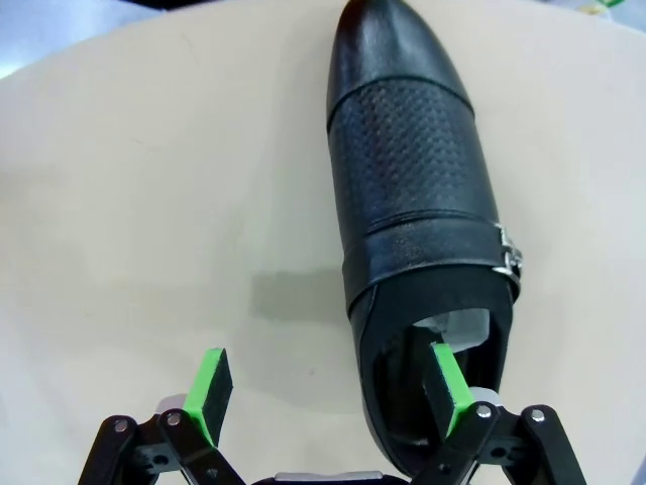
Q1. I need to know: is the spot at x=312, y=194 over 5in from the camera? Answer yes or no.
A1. Yes

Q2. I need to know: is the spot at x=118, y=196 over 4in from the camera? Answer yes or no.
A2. Yes

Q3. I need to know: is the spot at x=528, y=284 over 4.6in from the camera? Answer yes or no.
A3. Yes

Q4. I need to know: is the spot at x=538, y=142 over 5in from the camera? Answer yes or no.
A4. Yes

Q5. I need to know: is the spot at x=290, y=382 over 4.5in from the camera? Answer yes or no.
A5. Yes

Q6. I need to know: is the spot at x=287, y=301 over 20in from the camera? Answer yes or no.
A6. No

